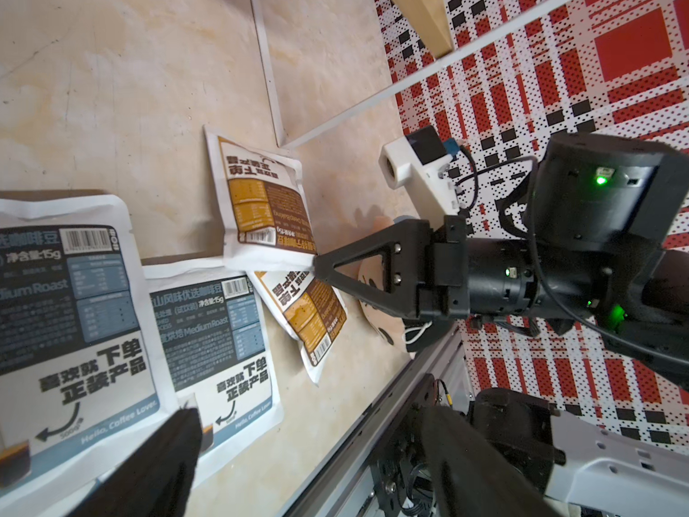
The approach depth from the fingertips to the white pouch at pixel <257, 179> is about 17.8 cm.
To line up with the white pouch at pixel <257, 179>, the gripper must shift left.
